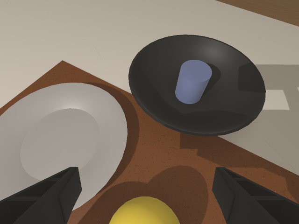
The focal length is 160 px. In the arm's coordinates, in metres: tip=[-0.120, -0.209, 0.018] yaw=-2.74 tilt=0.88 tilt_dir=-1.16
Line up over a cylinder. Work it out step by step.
Cylinder: pixel (192, 81)
Spot straight below the gripper: (147, 193)
Gap right in the picture: about 0.053 m
Gap up in the picture: about 0.117 m
Picture right, in the arm's axes = (cos(yaw), sin(yaw)) = (cos(-2.74), sin(-2.74)) = (-0.920, -0.391)
Picture up, in the arm's axes = (-sin(yaw), cos(yaw)) = (0.391, -0.920)
Move = gap right * picture right + gap up * picture up = 0.053 * (-0.920, -0.391) + 0.117 * (0.391, -0.920) = (-0.003, -0.128) m
New position = tip + move = (-0.120, -0.209) + (-0.003, -0.128) = (-0.123, -0.337) m
Length of the move = sqrt((-0.003)^2 + (-0.128)^2) = 0.128 m
Lined up before moving (within 0.02 m)? 0.128 >= 0.02, so no
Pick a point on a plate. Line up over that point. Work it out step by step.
Plate: pixel (61, 138)
Spot straight below the gripper: (147, 193)
Gap right in the picture: about -0.110 m
Gap up in the picture: about 0.062 m
Picture right, in the arm's axes = (cos(yaw), sin(yaw)) = (cos(-2.74), sin(-2.74)) = (-0.920, -0.391)
Picture up, in the arm's axes = (-sin(yaw), cos(yaw)) = (0.391, -0.920)
Move = gap right * picture right + gap up * picture up = -0.110 * (-0.920, -0.391) + 0.062 * (0.391, -0.920) = (0.125, -0.014) m
New position = tip + move = (-0.120, -0.209) + (0.125, -0.014) = (0.005, -0.223) m
Length of the move = sqrt(0.125^2 + (-0.014)^2) = 0.126 m
Lined up before moving (within 0.02 m)? 0.126 >= 0.02, so no
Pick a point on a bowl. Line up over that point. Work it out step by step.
Bowl: pixel (220, 97)
Spot straight below the gripper: (147, 193)
Gap right in the picture: about 0.107 m
Gap up in the picture: about 0.127 m
Picture right, in the arm's axes = (cos(yaw), sin(yaw)) = (cos(-2.74), sin(-2.74)) = (-0.920, -0.391)
Picture up, in the arm's axes = (-sin(yaw), cos(yaw)) = (0.391, -0.920)
Move = gap right * picture right + gap up * picture up = 0.107 * (-0.920, -0.391) + 0.127 * (0.391, -0.920) = (-0.049, -0.159) m
New position = tip + move = (-0.120, -0.209) + (-0.049, -0.159) = (-0.169, -0.368) m
Length of the move = sqrt((-0.049)^2 + (-0.159)^2) = 0.166 m
Lined up before moving (within 0.02 m)? 0.166 >= 0.02, so no
